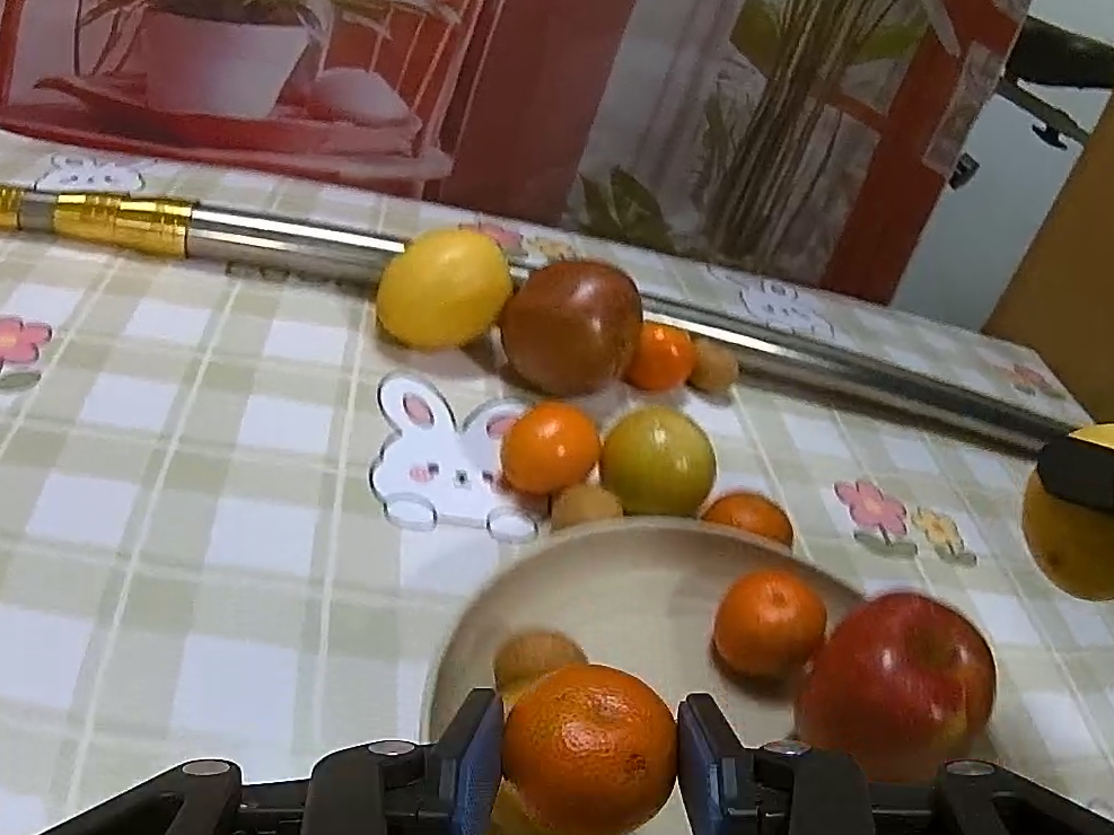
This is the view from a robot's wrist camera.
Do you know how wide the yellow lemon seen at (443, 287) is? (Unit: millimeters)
62 mm.
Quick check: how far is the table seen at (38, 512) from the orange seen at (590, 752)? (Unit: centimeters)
21.3 cm.
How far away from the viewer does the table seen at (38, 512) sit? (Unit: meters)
0.236 m.
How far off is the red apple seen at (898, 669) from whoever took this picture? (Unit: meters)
0.223 m.
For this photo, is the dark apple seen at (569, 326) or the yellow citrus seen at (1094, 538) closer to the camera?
The yellow citrus.
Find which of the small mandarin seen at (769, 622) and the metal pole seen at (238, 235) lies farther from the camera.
The metal pole.
